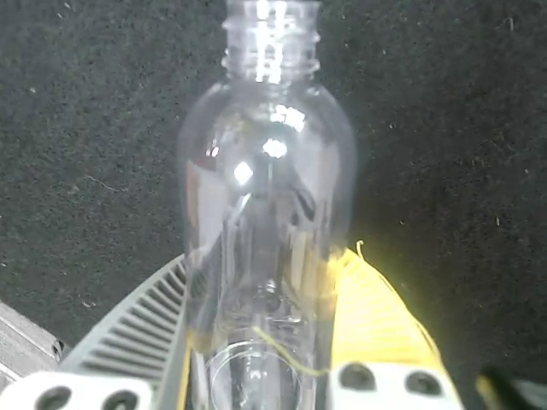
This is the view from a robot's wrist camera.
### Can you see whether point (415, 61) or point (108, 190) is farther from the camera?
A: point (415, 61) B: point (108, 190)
B

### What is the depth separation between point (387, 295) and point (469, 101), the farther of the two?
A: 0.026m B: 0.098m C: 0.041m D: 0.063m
C

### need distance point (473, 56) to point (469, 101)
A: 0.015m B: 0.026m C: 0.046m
A

